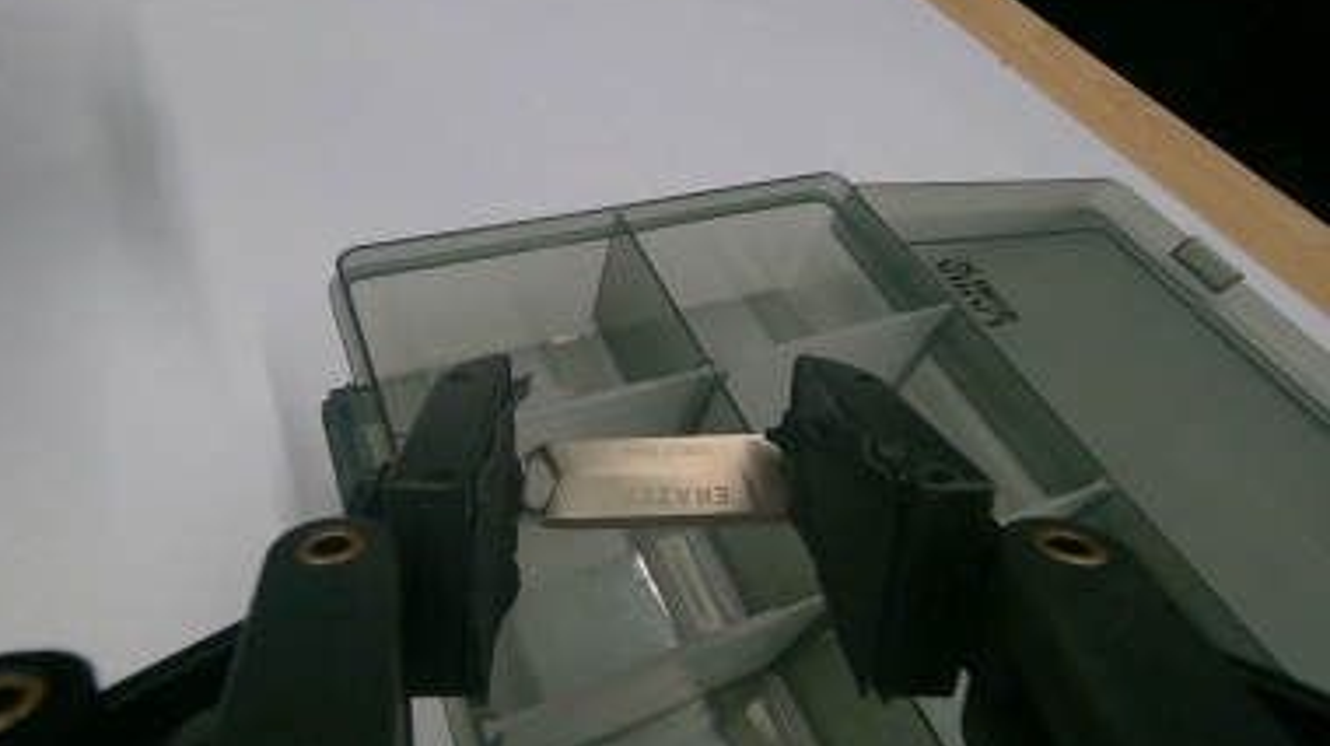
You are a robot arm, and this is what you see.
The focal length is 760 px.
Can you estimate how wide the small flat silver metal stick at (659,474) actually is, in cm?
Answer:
1.0 centimetres or so.
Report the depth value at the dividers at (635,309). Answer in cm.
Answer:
About 17.8 centimetres.
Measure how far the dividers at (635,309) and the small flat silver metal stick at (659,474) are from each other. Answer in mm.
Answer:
Around 91 millimetres, point to point.
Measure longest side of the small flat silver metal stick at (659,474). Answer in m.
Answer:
Around 0.028 metres long.
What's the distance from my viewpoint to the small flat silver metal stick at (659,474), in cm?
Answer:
Roughly 9.2 centimetres.
